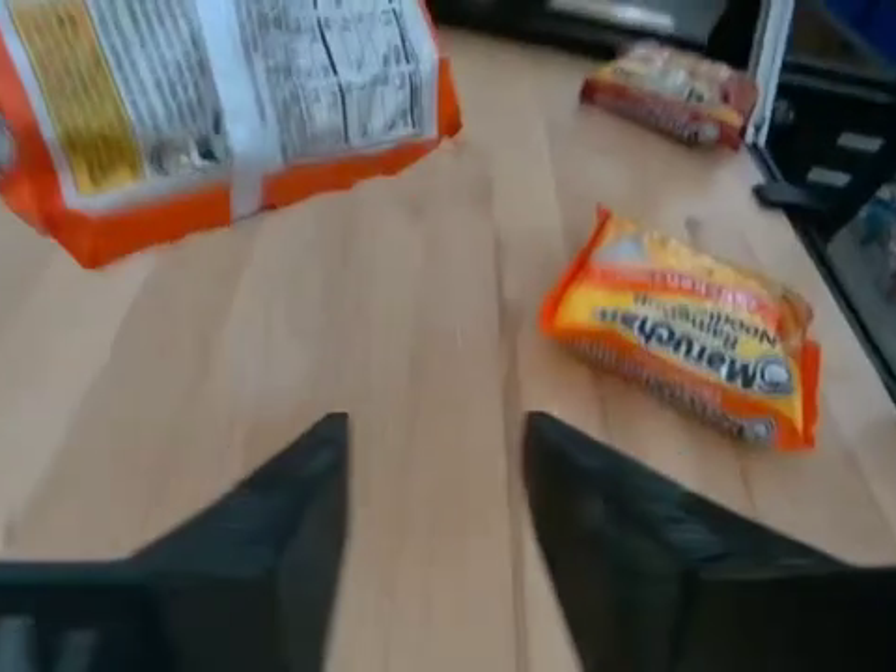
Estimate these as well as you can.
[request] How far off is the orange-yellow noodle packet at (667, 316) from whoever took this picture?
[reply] Around 30.3cm.
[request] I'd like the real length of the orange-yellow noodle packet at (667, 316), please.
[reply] Somewhere around 13.3cm.
